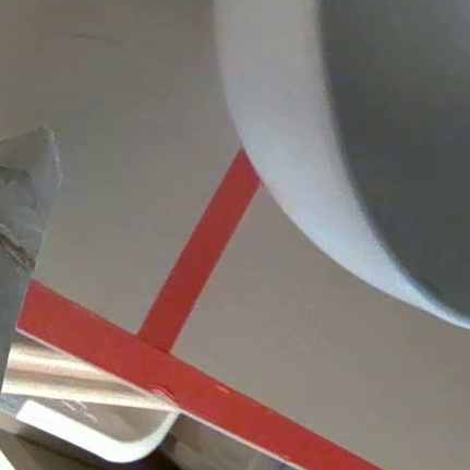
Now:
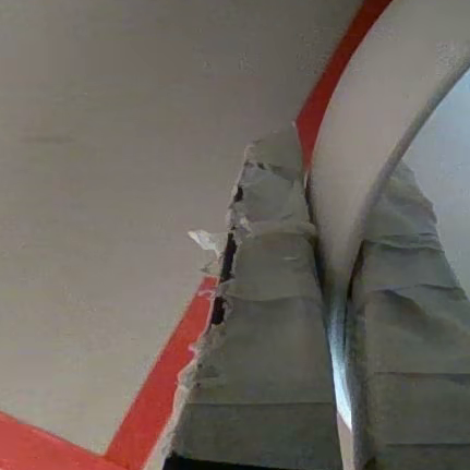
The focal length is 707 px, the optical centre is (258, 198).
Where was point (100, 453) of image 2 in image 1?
[134, 333]
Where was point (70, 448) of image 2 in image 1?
[110, 327]
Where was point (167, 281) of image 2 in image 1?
[195, 178]
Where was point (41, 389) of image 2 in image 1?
[85, 271]
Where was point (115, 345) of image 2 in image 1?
[149, 234]
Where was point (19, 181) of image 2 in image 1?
[66, 75]
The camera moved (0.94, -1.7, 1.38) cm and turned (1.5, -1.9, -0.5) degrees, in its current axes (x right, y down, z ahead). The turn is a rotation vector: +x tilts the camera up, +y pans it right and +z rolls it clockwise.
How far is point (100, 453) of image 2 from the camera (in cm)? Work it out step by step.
Same point in image 1: (134, 333)
Lens distortion: small
With the camera's turn undone = (134, 333) rotated by (-1.5, 1.9, 0.5) degrees = (156, 351)
Disparity in y = 351 - 453 = -102 px
Pixels from centre = 351 - 198 = 153 px
Depth = (focal length * move down - pixels from centre * move ahead) / disparity = (707 * (-1.7) - 153 * 1.38) / (-102) = (-1201.9 - 211.14) / (-102) = -1413.04 / (-102) = 13.9 cm
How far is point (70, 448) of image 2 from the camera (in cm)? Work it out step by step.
Same point in image 1: (110, 327)
Lens distortion: small
With the camera's turn undone = (110, 327) rotated by (-1.5, 1.9, 0.5) degrees = (132, 344)
Disparity in y = 344 - 448 = -104 px
Pixels from centre = 344 - 198 = 146 px
Depth = (focal length * move down - pixels from centre * move ahead) / disparity = (707 * (-1.7) - 146 * 1.38) / (-104) = (-1201.9 - 201.48) / (-104) = -1403.38 / (-104) = 13.5 cm
